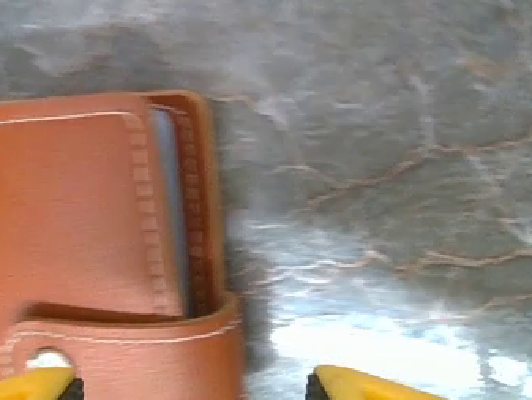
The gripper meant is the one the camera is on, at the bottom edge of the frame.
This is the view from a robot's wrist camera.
**How far must the end effector move forward until its tips are level with the strap at (x=172, y=372)? (in centimetres)**
1.7 centimeters.

**In which direction and by how much should the end effector translate sideways to align with the strap at (x=172, y=372)? (in centimetres)**
Around 0.4 centimeters left.

